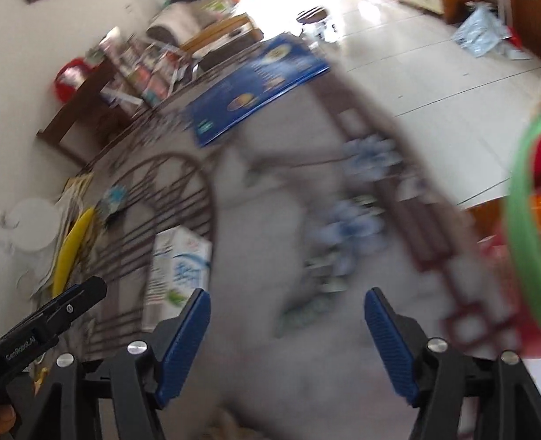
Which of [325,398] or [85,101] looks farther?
[85,101]

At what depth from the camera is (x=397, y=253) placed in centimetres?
21.9

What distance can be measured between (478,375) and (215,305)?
0.841 feet

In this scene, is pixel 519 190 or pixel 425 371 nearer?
pixel 425 371

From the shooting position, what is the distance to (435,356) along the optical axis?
0.063 meters

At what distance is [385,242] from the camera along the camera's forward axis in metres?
0.229

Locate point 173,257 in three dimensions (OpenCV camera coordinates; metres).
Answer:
(-0.097, 0.038, 0.259)

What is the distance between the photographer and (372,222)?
0.244 meters

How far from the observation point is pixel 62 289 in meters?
0.453

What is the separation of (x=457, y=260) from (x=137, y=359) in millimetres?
234

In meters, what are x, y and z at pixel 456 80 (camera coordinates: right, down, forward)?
(1.087, -0.836, 1.174)

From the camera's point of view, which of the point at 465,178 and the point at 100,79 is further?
the point at 465,178

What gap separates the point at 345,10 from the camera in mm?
2174

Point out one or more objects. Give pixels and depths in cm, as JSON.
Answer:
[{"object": "blue booklet", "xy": [255, 82], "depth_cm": 45.0}]

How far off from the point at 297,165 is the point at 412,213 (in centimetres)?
14.7

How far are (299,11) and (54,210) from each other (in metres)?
3.316

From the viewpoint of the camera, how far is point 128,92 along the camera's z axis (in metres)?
0.971

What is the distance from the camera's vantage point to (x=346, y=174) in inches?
11.12
